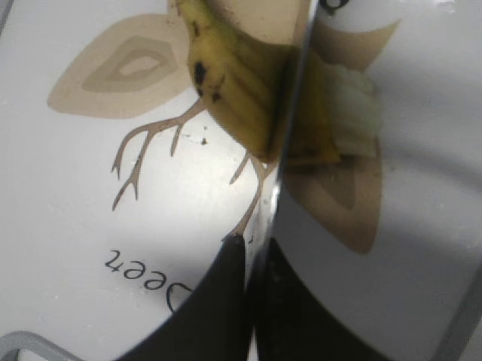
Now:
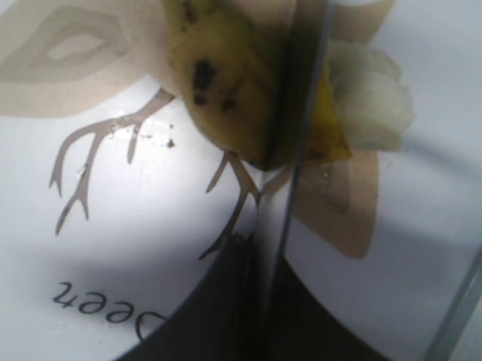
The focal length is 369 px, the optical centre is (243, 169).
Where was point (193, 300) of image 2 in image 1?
on the gripper
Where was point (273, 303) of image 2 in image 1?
on the gripper
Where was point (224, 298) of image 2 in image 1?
on the gripper
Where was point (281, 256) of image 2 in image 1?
on the gripper
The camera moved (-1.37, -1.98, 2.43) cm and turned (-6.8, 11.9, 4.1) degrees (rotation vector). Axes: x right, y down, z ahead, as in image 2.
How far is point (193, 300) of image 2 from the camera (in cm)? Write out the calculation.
In image 1: it moves with the camera, so can't triangulate
Depth: about 8.2 cm
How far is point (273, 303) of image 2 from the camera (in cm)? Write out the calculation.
In image 1: it moves with the camera, so can't triangulate
Depth: about 8.1 cm
